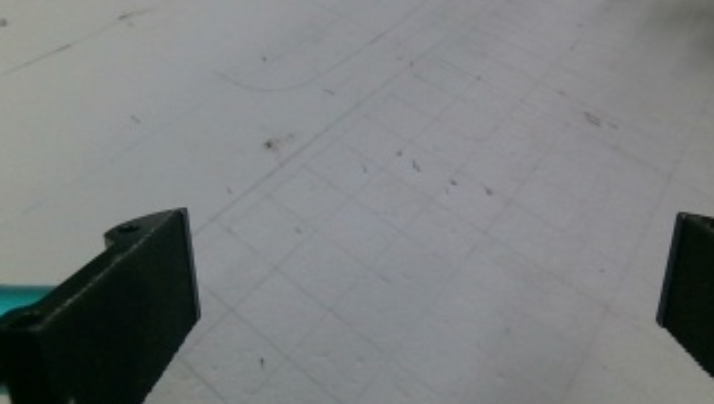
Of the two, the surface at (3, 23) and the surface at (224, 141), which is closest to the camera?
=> surface at (224, 141)
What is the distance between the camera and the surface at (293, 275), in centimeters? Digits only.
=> 16.0
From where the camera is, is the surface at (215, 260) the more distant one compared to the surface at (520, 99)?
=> nope
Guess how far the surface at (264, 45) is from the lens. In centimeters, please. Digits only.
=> 23.9
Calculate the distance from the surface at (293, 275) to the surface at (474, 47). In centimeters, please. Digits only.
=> 16.1
